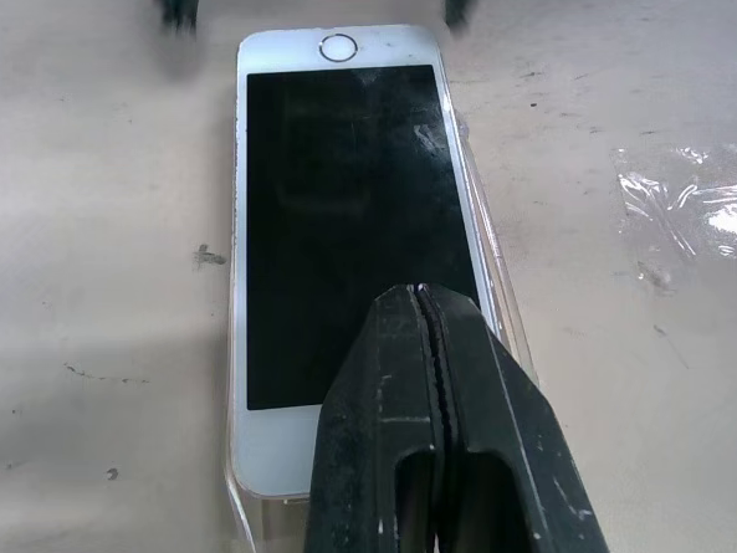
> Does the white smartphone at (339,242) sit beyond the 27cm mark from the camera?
No.
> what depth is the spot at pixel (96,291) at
About 11.6cm.
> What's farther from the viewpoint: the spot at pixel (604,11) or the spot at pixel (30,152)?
The spot at pixel (604,11).
